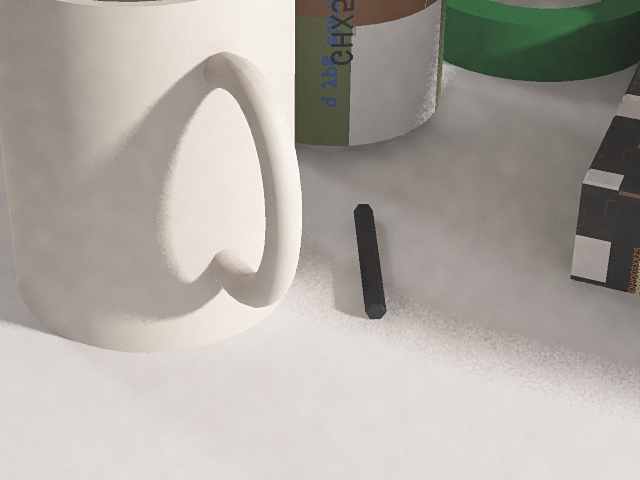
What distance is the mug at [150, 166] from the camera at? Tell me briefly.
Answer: The range from the camera to the mug at [150, 166] is 0.436 m.
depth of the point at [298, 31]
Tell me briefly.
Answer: In camera coordinates, the point at [298, 31] has a depth of 0.538 m.
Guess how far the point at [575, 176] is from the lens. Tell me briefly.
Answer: In camera coordinates, the point at [575, 176] has a depth of 0.558 m.
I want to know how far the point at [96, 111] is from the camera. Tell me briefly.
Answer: The camera sees the point at [96, 111] at a depth of 0.427 m.
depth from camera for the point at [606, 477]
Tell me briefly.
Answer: The distance from the camera to the point at [606, 477] is 0.430 m.
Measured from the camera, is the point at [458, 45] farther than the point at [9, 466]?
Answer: yes
